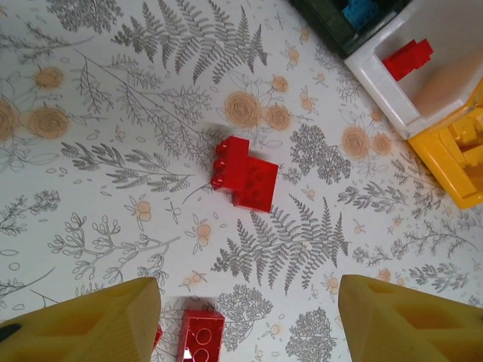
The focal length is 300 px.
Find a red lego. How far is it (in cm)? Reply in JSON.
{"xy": [201, 326], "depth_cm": 24.4}
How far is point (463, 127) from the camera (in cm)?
37.9
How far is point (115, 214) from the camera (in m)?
0.251
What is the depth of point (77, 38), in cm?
25.9
